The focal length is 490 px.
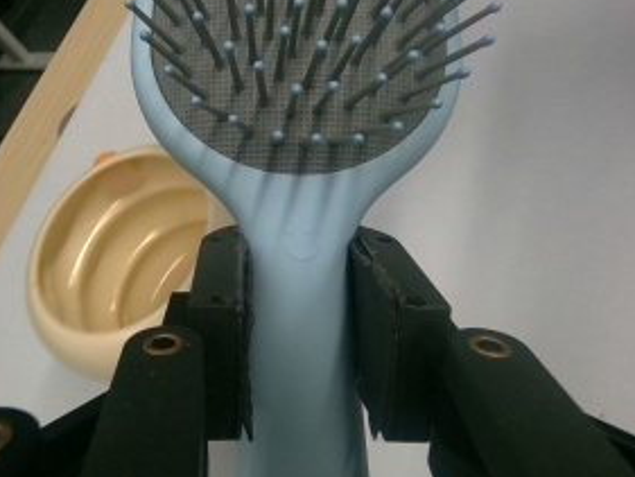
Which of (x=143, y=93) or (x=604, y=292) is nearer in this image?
(x=143, y=93)

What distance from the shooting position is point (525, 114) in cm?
28.4

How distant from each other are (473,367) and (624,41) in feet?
0.96

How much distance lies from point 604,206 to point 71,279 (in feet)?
0.83

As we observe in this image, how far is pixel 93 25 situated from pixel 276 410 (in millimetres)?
498

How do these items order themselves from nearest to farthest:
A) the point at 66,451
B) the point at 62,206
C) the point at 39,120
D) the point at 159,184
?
1. the point at 66,451
2. the point at 62,206
3. the point at 159,184
4. the point at 39,120

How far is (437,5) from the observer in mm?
97

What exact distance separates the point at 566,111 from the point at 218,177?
0.25 metres

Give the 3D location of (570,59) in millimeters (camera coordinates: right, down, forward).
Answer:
(140, -100, 292)

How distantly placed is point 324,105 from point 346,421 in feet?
0.19

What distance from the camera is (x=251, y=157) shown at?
0.09 metres

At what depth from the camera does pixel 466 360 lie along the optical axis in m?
0.07

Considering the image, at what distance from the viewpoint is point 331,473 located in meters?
0.09

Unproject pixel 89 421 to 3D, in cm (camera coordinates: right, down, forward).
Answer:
(-3.1, 2.5, 6.4)

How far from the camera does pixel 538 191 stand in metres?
0.26

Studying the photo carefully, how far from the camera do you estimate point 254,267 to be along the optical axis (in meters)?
0.09

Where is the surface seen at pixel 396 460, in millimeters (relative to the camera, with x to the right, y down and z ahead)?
(34, 97, 221)

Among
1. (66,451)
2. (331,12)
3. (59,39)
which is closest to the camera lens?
(66,451)

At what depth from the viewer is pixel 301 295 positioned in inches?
3.54

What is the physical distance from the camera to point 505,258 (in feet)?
0.82

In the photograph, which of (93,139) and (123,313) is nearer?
(123,313)

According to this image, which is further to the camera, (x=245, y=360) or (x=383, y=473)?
(x=383, y=473)

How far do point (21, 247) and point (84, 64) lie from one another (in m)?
0.20
